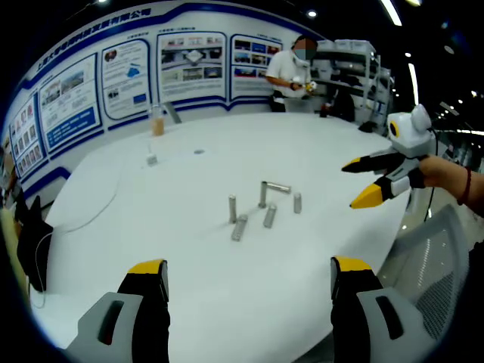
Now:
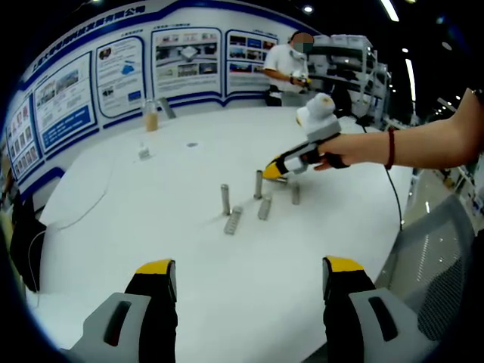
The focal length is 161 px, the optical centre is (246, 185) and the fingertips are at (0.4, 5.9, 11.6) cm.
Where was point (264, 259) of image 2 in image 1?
[268, 263]
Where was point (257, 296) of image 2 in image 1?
[262, 298]
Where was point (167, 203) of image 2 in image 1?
[176, 210]
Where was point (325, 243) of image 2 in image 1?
[326, 248]
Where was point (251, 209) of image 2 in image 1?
[256, 217]
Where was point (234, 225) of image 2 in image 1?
[240, 232]
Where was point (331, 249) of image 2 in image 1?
[332, 254]
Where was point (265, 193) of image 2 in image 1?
[269, 202]
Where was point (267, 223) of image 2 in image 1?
[271, 230]
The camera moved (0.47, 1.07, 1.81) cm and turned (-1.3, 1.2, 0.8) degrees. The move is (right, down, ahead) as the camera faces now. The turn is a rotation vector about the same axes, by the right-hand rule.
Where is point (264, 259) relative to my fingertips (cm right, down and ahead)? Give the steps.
In image 1: (268, 263)
Lens distortion: small
Without the rotation = (268, 263) rotated by (1.3, -1.2, -0.8) degrees = (265, 258)
Disparity in x = 265 − 264 = 1 px, too small to triangulate
Estimated depth ≈ 20.4 cm
Right of the camera ≈ 2.5 cm
Down from the camera ≈ 10.1 cm
From the fingertips = (right, down, depth) − fingertips = (2.5, 10.1, 20.4) − (0.4, 5.9, 11.6) = (2.1, 4.2, 8.8) cm
Is that point where the fingertips would close? no
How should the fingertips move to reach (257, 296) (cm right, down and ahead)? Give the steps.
In image 1: (262, 298)
Lens distortion: too large to triangulate
Estimated depth ≈ 15.9 cm
Right of the camera ≈ 1.4 cm
Down from the camera ≈ 13.4 cm
From the fingertips = (right, down, depth) − fingertips = (1.4, 13.4, 15.9) − (0.4, 5.9, 11.6) = (1.0, 7.5, 4.3) cm
Is that point where the fingertips would close? no
